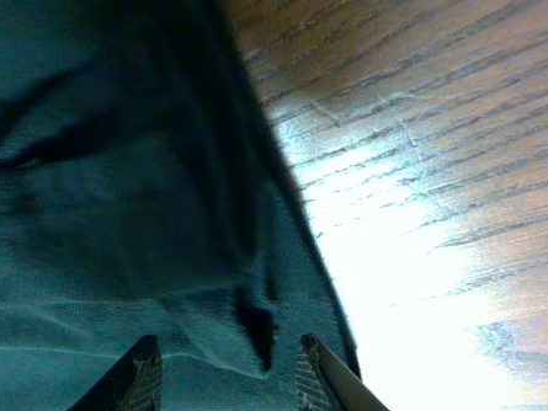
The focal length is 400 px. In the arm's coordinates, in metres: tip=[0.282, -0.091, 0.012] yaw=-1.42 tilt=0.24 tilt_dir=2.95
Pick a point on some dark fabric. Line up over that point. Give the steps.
Dark fabric: at (72, 220)
Where the gripper would land: (233, 303)
Error right in the picture: about -0.041 m
Error up in the picture: about 0.023 m
Picture right, in the arm's axes = (cos(yaw), sin(yaw)) = (cos(-1.42), sin(-1.42)) = (0.150, -0.989)
Picture up, in the arm's axes = (-sin(yaw), cos(yaw)) = (0.989, 0.150)
Move = error right * picture right + error up * picture up = -0.041 * (0.150, -0.989) + 0.023 * (0.989, 0.150) = (0.017, 0.044) m
New position = tip + move = (0.282, -0.091) + (0.017, 0.044) = (0.299, -0.047) m
Length of the move = sqrt(0.017^2 + 0.044^2) = 0.047 m
Lined up before moving (within 0.02 m)? 0.047 >= 0.02, so no
